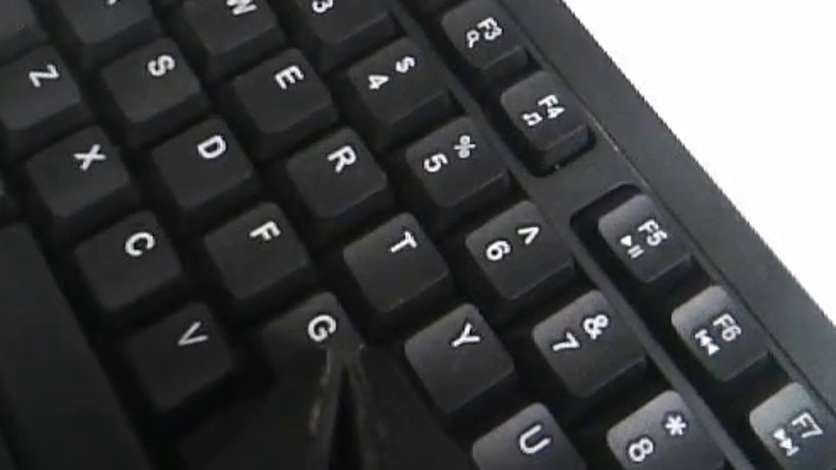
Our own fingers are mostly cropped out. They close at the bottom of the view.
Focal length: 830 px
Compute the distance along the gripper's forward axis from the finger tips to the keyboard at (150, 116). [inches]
About 1.7in.

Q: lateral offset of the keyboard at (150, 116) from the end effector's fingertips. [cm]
Roughly 3.3cm left for the keyboard at (150, 116).

